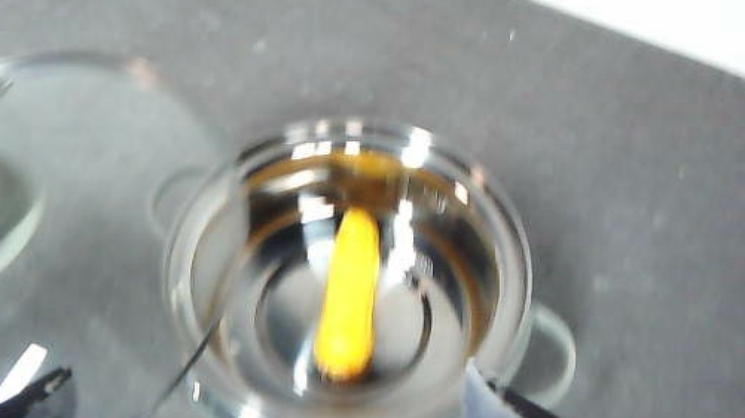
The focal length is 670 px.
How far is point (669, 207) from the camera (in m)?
0.58
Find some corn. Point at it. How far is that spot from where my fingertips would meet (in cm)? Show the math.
Where the fingertips would meet: pixel (280, 384), depth ~ 13.4 cm
Corn: pixel (347, 295), depth ~ 47.3 cm
Ahead = object depth - fingertip depth = 47.3 - 13.4 = 33.9 cm
Right of the fingertips ~ 4.7 cm
Down from the fingertips ~ 0.3 cm
Straight-line distance = sqrt(ahead**2 + right**2 + down**2) = sqrt(33.9**2 + 4.7**2 + 0.3**2) = 34.2 cm
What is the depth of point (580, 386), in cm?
51.6
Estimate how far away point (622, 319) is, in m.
0.54
